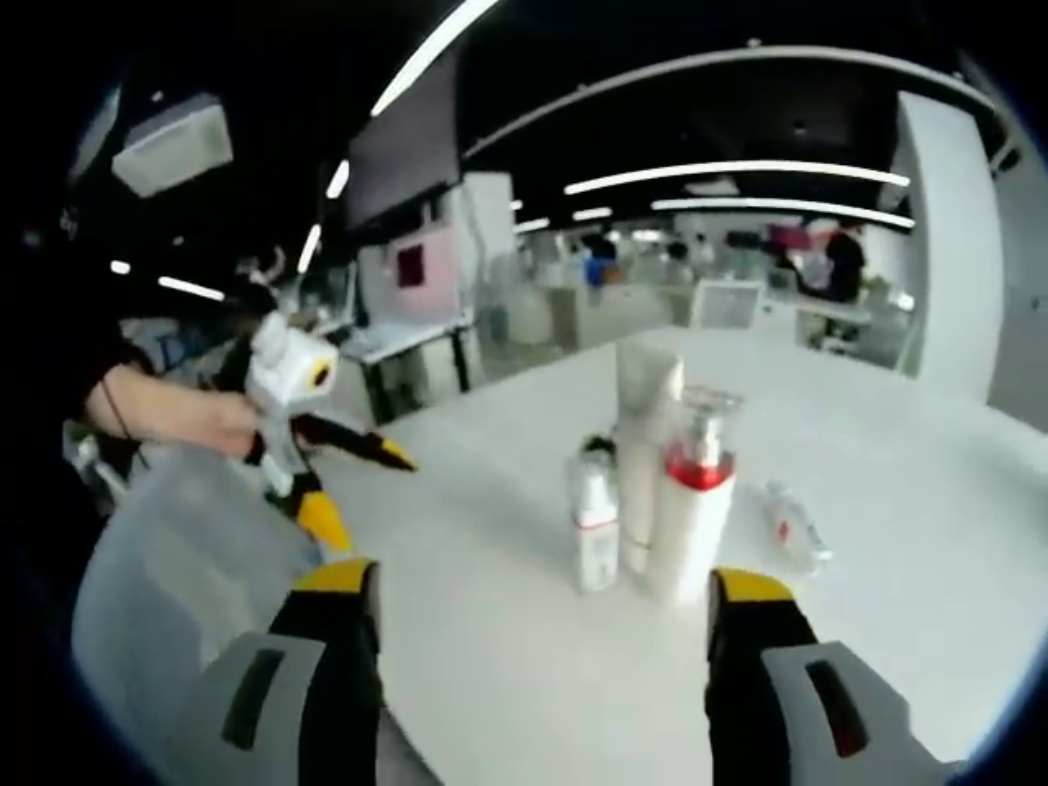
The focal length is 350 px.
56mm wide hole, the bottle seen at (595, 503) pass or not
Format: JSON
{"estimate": true}
